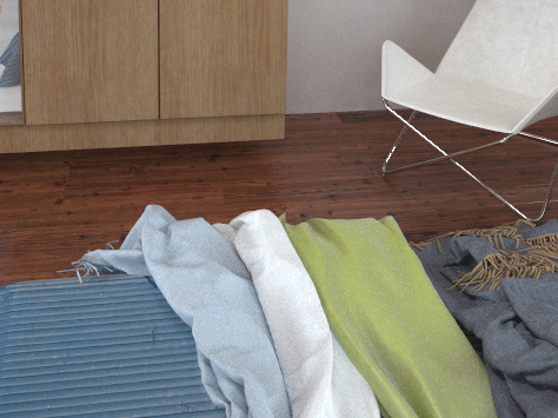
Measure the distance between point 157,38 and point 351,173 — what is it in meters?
0.85

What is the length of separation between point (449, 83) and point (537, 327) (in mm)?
1870

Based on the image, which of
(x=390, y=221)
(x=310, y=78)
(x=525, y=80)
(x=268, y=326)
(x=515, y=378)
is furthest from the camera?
(x=310, y=78)

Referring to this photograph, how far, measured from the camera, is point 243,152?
3.91m

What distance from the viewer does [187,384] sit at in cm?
209

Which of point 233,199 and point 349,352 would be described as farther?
point 233,199

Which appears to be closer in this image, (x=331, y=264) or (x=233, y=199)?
(x=331, y=264)

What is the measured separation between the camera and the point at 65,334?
225cm

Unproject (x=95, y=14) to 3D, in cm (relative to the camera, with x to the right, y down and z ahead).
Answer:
(-61, -63, 338)

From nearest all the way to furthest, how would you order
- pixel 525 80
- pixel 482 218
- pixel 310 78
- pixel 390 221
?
pixel 390 221, pixel 482 218, pixel 525 80, pixel 310 78

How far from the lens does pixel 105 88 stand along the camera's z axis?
3499 millimetres

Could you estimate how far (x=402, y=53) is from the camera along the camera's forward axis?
11.9ft

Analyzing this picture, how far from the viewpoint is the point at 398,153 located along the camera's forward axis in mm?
3914

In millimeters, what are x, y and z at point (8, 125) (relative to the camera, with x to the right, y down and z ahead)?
(-905, -283, 3537)

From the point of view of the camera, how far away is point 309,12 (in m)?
4.11

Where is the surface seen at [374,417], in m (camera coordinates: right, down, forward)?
(0.17, 0.35, 1.88)

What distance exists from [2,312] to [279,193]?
4.63 feet

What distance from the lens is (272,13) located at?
137 inches

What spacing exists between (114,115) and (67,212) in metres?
0.35

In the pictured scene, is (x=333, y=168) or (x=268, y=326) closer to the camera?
(x=268, y=326)

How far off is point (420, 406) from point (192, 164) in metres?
2.03

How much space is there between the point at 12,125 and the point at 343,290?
1710mm

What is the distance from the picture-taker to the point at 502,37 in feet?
12.3
